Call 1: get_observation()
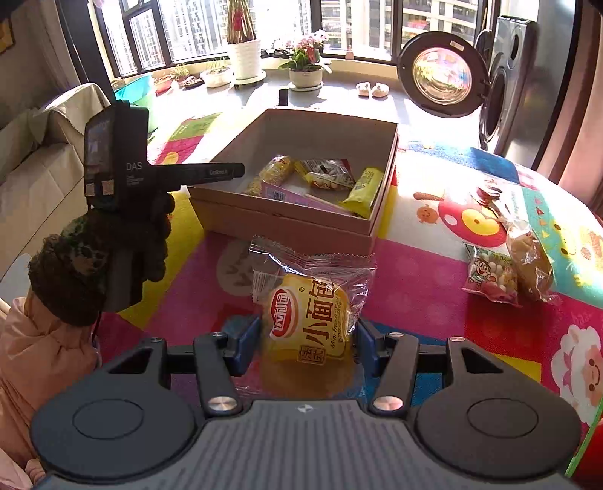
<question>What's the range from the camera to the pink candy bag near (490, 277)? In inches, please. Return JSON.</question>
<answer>{"value_in": 9.4}</answer>
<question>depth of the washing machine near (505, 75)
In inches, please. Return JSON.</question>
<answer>{"value_in": 28.9}</answer>
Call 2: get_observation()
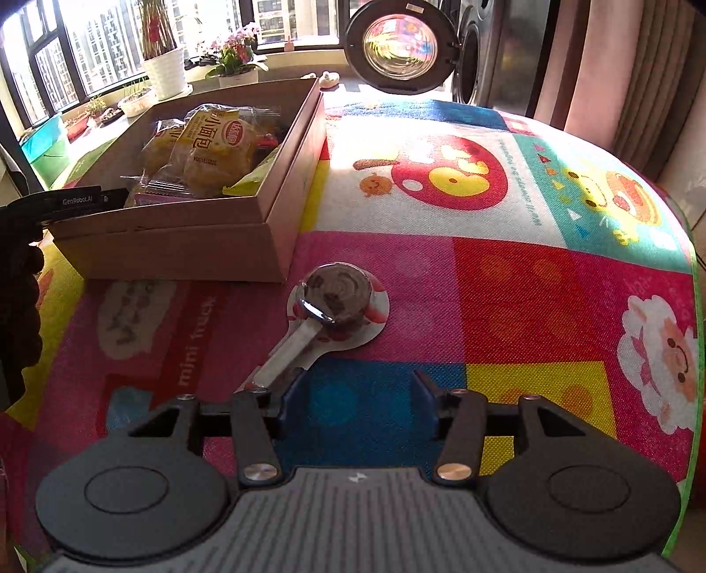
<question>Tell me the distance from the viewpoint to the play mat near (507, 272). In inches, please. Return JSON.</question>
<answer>{"value_in": 8.3}</answer>
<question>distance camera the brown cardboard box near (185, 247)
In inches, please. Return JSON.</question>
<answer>{"value_in": 7.2}</answer>
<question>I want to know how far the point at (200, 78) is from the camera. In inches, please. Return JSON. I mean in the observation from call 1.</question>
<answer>{"value_in": 94.9}</answer>
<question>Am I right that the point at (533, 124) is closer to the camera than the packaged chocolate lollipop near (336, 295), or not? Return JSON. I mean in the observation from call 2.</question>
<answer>{"value": false}</answer>
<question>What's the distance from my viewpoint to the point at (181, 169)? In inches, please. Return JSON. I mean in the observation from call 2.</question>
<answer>{"value_in": 8.1}</answer>
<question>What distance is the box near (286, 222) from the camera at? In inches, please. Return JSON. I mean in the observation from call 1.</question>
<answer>{"value_in": 10.3}</answer>
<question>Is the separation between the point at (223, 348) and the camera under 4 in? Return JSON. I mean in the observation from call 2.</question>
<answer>{"value": false}</answer>
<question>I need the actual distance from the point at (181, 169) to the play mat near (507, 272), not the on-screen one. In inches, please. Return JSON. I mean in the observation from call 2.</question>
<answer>{"value_in": 9.7}</answer>
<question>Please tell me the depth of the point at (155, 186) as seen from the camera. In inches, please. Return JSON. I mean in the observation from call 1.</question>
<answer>{"value_in": 8.3}</answer>
